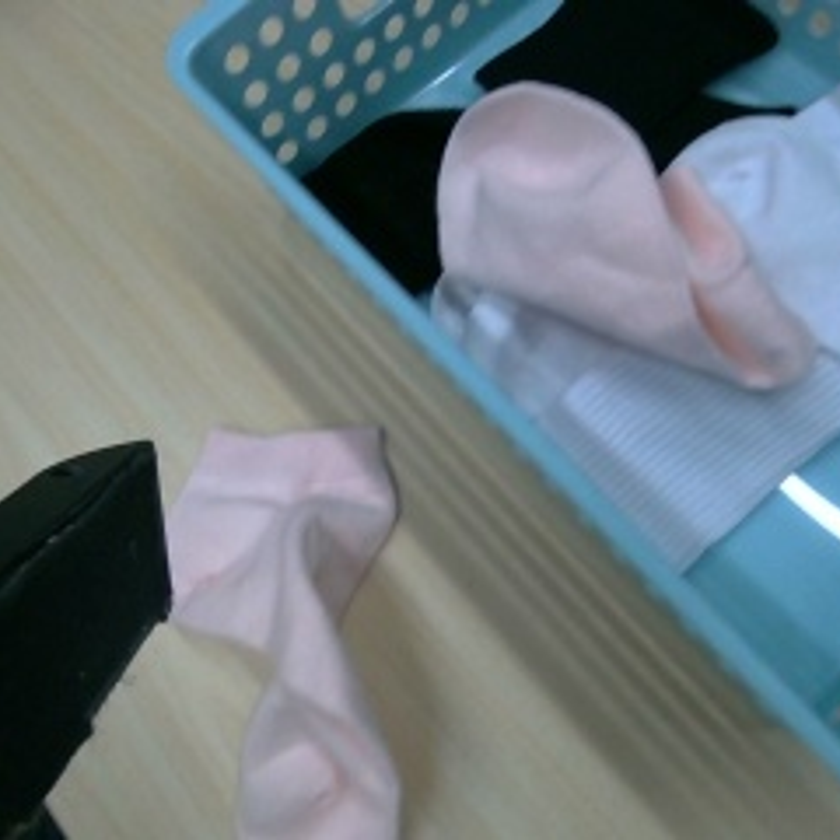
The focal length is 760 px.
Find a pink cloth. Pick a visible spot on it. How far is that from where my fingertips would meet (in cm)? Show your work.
Where the fingertips would meet: pixel (517, 463), depth ≈ 11.2 cm
Pink cloth: pixel (603, 243), depth ≈ 23.4 cm
Ahead = object depth - fingertip depth = 23.4 - 11.2 = 12.2 cm
Right of the fingertips ≈ 3.6 cm
Down from the fingertips ≈ -6.1 cm
Distance = √(ahead² + right² + down²) = √(12.2² + 3.6² + (-6.1)²) = 14.1 cm
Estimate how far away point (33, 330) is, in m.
0.31
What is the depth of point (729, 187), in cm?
26.0
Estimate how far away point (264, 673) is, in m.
0.26
